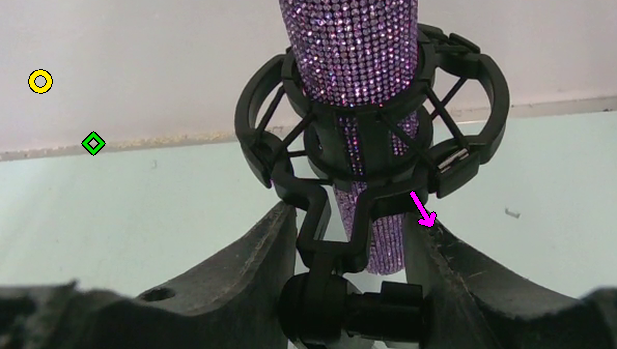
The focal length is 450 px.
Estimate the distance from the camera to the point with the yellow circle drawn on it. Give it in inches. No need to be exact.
22

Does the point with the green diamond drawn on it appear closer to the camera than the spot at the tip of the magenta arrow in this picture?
No.

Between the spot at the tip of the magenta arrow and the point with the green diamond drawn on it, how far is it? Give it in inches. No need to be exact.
25

